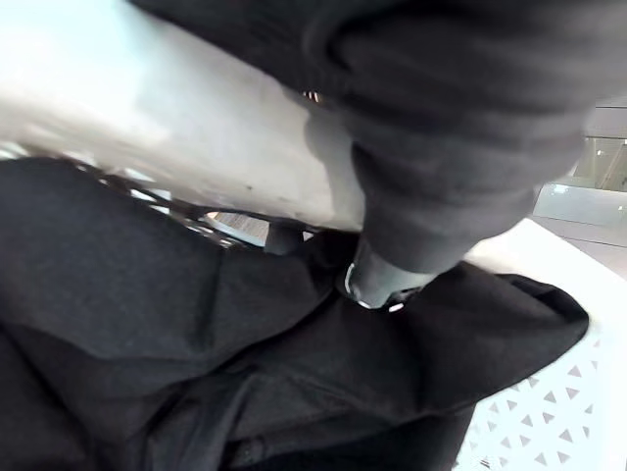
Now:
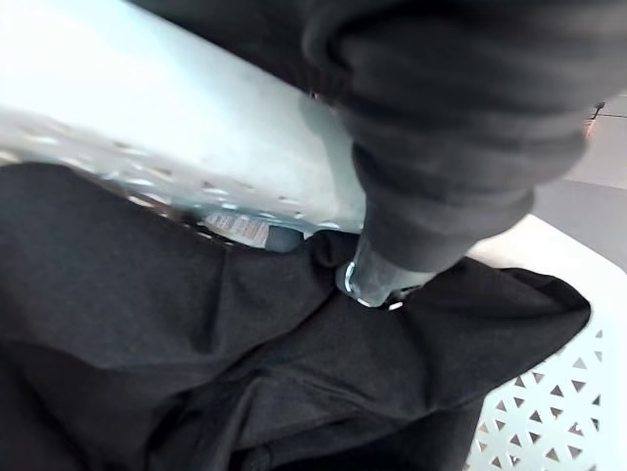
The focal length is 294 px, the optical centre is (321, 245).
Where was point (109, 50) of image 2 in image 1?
out of view
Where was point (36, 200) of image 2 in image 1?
moved
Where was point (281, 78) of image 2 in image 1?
moved
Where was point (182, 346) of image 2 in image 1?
moved
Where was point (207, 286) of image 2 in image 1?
moved
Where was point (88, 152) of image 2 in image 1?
moved
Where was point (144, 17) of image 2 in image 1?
moved
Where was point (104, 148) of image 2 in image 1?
moved
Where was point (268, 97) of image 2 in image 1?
moved
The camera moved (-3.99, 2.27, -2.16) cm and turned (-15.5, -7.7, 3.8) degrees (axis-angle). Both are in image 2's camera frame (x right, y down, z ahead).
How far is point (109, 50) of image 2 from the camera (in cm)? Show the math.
Match in image 1: out of view, so can't triangulate
Depth by eye ~ 6.4 cm
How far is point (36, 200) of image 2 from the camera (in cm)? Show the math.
Match in image 1: it moved, so can't triangulate
Depth by eye ~ 8.3 cm
